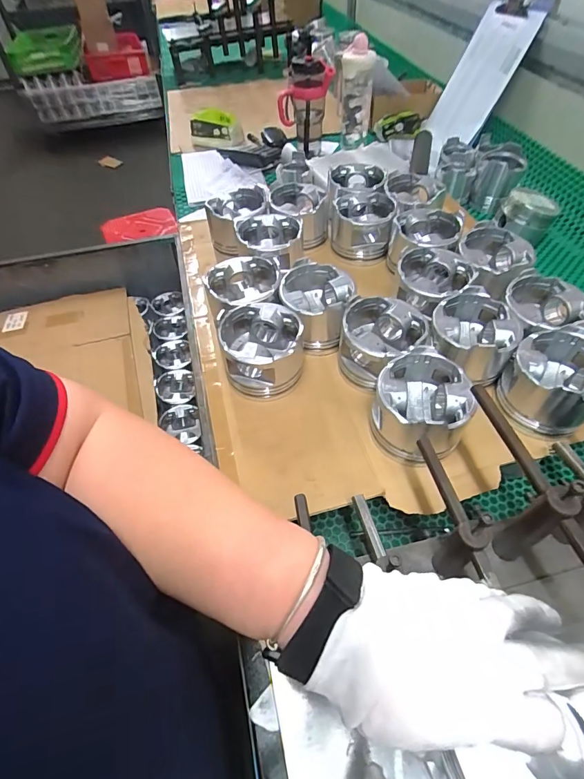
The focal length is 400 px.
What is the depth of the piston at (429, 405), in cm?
43.6
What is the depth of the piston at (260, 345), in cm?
50.2
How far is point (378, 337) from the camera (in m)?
0.466
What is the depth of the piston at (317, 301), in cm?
54.8
